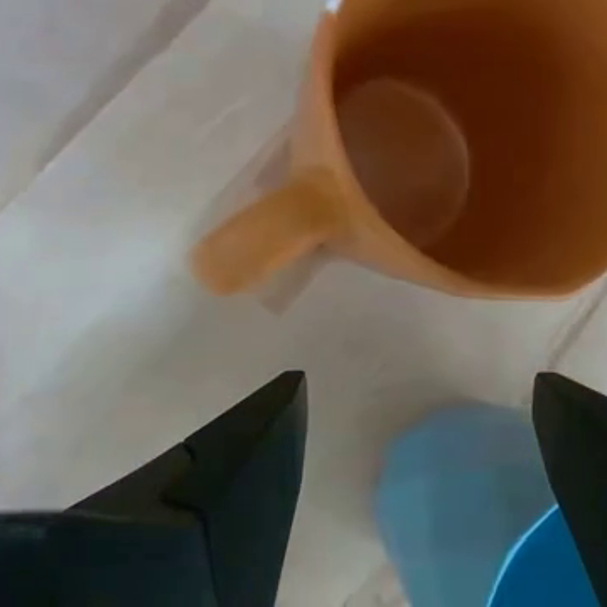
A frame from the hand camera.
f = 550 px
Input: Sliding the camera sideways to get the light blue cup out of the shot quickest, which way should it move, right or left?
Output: left
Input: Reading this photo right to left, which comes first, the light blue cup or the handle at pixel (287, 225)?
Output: the light blue cup
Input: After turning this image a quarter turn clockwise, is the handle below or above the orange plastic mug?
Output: above
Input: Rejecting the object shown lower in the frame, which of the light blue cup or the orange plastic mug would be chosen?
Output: the orange plastic mug
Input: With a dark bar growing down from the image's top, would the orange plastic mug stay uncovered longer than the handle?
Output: no
